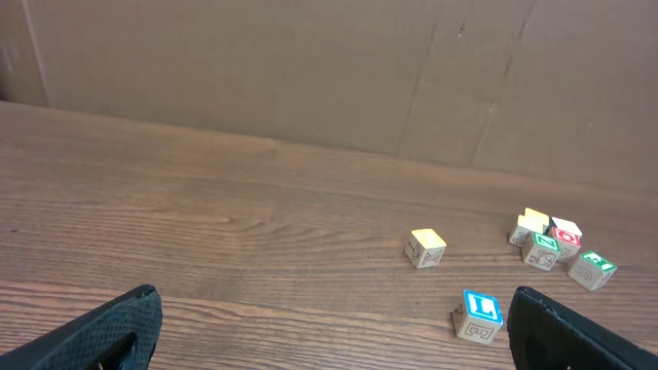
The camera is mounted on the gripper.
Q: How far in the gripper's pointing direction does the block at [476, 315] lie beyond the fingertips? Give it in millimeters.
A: Around 138 millimeters.
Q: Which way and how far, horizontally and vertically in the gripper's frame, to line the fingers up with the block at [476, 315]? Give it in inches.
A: Right 5.0 inches and down 6.1 inches.
